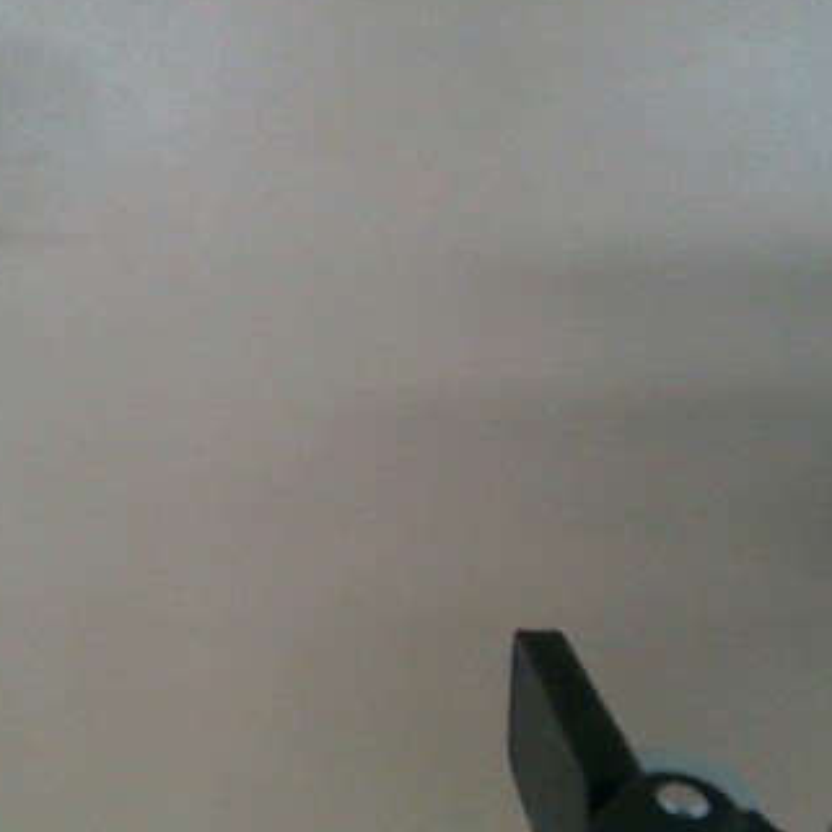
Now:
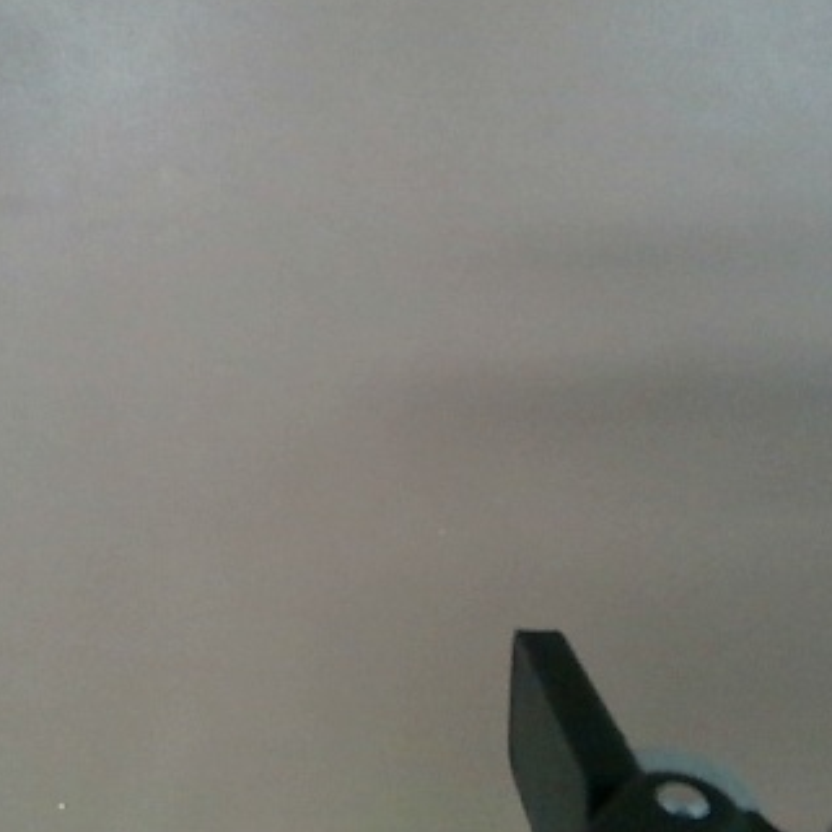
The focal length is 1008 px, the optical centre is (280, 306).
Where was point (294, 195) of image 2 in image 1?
[331, 239]
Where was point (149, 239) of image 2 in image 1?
[183, 277]
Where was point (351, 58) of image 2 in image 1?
[394, 105]
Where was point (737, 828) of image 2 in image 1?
on the gripper
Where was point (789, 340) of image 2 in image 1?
[819, 403]
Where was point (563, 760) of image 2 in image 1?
on the gripper
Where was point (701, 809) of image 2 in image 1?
on the gripper
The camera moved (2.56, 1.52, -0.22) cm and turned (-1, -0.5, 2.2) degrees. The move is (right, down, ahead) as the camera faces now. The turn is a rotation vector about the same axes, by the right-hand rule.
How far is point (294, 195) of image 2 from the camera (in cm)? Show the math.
Match in image 1: (331, 239)
Lens distortion: small
With the camera's turn undone = (331, 239) rotated by (1, 0.5, -2.2) degrees = (337, 219)
Shift in x = 337 - 294 = 43 px
Pixels from centre = 337 - 280 = 57 px
Depth = (focal length * move right - pixels from centre * move ahead) / shift = (1008 * 2.56 - 57 * (-0.22)) / 43 = (2580.48 - (-12.54)) / 43 = 2593.02 / 43 = 60.3 cm
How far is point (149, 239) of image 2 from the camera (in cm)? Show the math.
Match in image 1: (183, 277)
Lens distortion: small
With the camera's turn undone = (183, 277) rotated by (1, 0.5, -2.2) degrees = (190, 263)
Shift in x = 190 - 149 = 41 px
Pixels from centre = 190 - 280 = -90 px
Depth = (focal length * move right - pixels from centre * move ahead) / shift = (1008 * 2.56 - (-90) * (-0.22)) / 41 = (2580.48 - 19.8) / 41 = 2560.68 / 41 = 62.5 cm
